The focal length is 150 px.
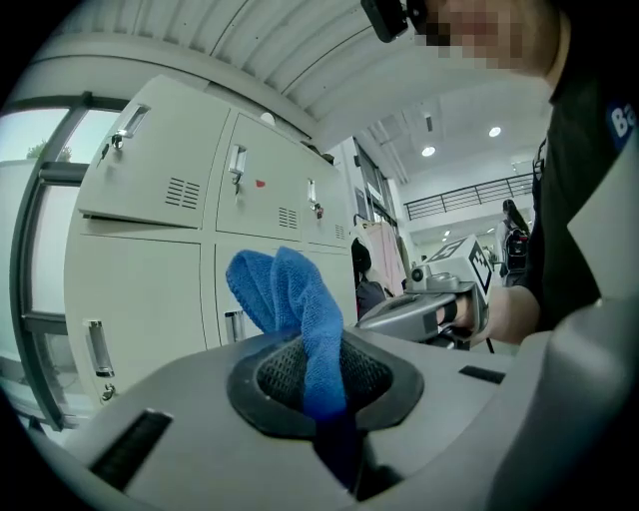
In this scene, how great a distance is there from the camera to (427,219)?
483.7 cm

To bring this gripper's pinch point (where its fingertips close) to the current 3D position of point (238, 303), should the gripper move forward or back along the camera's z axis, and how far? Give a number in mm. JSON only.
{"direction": "forward", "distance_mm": 203}

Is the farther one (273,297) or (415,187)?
(415,187)

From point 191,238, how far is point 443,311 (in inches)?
16.61

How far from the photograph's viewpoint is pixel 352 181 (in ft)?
6.614

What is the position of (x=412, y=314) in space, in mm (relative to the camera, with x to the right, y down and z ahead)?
(81, 53, 113)

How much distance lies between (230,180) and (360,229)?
109.4cm

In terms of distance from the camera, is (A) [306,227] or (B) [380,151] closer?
(A) [306,227]

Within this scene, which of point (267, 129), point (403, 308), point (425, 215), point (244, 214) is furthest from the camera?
point (425, 215)

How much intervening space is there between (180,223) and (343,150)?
8.151ft

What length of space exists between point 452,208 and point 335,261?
6.191m

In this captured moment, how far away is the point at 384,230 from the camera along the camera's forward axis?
1358mm

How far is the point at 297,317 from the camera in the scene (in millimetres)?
93

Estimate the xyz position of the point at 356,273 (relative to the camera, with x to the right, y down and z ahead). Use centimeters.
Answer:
(32.7, 17.8, 127.2)

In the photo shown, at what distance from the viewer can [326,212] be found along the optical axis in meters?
0.633

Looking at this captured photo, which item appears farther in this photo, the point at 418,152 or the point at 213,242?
the point at 418,152

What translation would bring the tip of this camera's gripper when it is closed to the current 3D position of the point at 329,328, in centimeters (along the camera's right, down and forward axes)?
(-0.1, -0.8, -2.6)

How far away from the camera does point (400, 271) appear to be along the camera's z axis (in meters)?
1.279

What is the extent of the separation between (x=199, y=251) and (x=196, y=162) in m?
0.213

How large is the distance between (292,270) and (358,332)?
5.9 cm

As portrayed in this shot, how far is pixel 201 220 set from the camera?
27.5 cm

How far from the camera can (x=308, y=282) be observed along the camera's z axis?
0.314 ft

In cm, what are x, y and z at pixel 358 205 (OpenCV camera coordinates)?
(54.6, -66.3, 197.2)

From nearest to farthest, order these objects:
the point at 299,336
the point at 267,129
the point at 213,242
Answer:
the point at 299,336, the point at 213,242, the point at 267,129

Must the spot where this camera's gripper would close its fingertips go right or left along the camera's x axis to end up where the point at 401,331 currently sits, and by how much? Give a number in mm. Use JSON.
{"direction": "right", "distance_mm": 63}

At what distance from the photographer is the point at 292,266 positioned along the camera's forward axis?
97mm

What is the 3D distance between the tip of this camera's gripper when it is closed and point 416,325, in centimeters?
7.8
